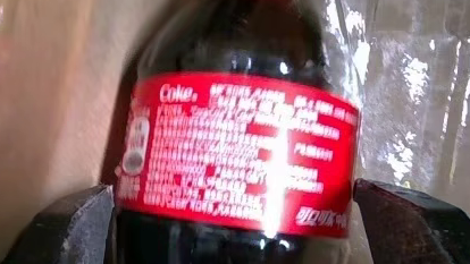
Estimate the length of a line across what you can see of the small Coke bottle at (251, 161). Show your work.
Actual size ≈ 5.1 cm
Edges: (125, 149), (352, 172)
Apparent size = √((352 - 125)² + (172 - 149)²) = 228 px
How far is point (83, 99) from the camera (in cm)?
11.2
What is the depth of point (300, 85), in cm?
9.2
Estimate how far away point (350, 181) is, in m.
0.102
